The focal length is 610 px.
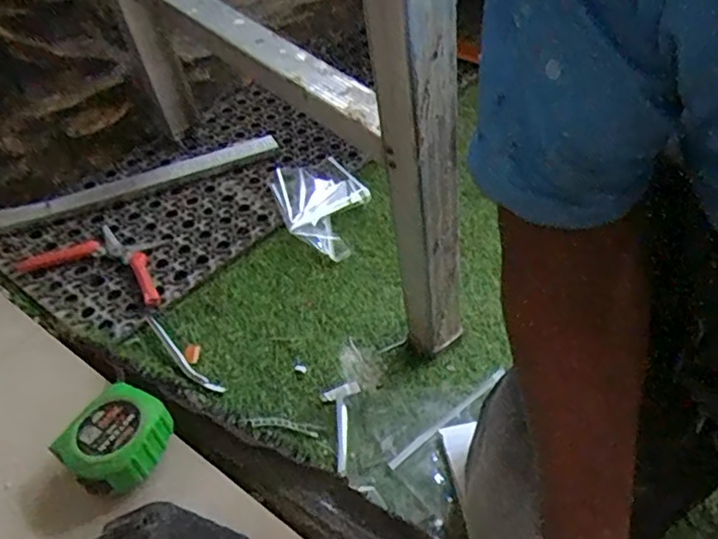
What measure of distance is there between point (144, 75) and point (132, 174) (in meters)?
0.234

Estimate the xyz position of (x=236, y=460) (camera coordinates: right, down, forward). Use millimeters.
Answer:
(-109, 172, 557)

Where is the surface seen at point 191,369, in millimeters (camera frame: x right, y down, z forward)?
(-192, 115, 715)

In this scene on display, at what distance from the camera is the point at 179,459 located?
53.1 centimetres

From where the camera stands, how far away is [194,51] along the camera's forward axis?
1.235m

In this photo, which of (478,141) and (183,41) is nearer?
(478,141)

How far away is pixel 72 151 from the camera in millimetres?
915

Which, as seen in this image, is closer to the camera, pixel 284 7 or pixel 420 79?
pixel 420 79

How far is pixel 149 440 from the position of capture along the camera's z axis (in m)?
0.500

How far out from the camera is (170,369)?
2.265 feet

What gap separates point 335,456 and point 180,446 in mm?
165

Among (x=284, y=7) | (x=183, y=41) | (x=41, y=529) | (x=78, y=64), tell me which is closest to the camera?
(x=41, y=529)

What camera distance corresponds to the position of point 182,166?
3.173 ft

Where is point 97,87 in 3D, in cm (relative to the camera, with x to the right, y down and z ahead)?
(-40.1, -28.0, 96.1)

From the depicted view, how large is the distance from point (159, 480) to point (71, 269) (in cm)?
39.8

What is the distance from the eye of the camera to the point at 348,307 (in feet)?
2.583

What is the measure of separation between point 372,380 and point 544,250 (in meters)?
0.360

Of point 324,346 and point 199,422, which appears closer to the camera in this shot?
point 199,422

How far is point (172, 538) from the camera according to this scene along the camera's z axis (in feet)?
1.233

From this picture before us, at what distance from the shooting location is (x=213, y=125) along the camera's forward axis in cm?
112.9

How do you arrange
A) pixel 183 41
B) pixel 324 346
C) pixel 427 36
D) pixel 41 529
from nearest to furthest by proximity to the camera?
pixel 427 36 → pixel 41 529 → pixel 324 346 → pixel 183 41

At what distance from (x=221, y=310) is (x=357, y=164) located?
35.0 centimetres

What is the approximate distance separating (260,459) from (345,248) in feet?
1.191
